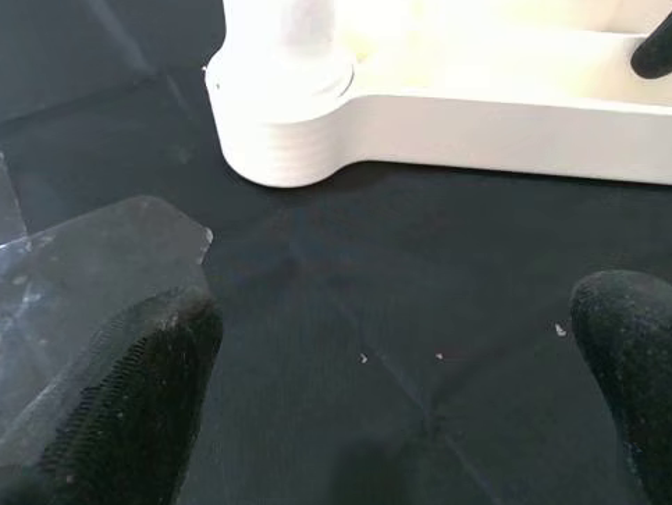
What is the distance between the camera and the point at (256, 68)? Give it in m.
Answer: 0.206 m
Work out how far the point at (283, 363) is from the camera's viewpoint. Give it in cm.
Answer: 19.2 cm
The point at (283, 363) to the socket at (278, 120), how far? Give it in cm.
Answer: 8.8 cm
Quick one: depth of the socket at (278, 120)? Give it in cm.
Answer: 21.0 cm
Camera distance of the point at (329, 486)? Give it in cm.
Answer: 16.8 cm
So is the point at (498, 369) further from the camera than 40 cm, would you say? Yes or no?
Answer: No
